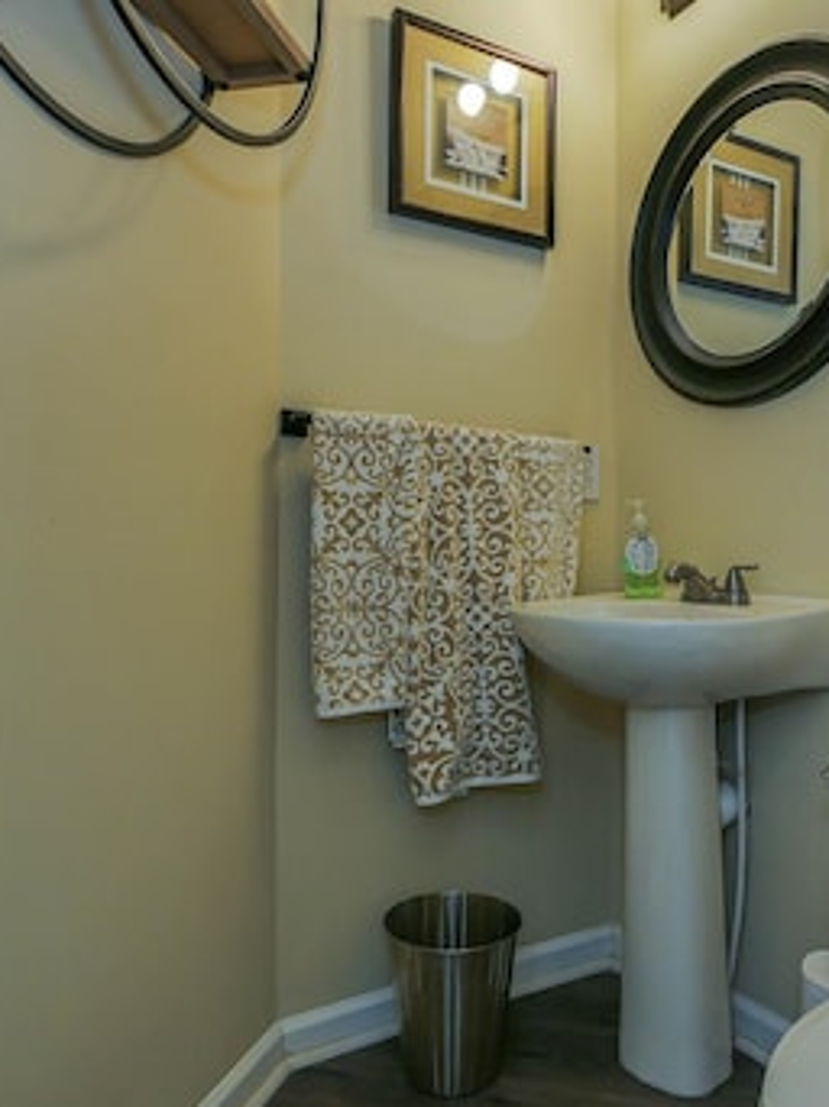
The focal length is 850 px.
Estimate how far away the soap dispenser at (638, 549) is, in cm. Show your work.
Endpoints: (635, 500), (643, 598)
Actual span ~ 20.0 cm
Span in pixels = sqrt((643 - 635)**2 + (598 - 500)**2) = 98 px
Depth = focal length * actual span / span in pixels = 850 * 20.0 / 98 = 173.5 cm
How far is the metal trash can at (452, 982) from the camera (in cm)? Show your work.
Endpoints: (452, 889), (452, 1099)
Actual span ~ 35.8 cm
Span in pixels = 1099 - 889 = 210 px
Depth = focal length * actual span / span in pixels = 850 * 35.8 / 210 = 144.9 cm
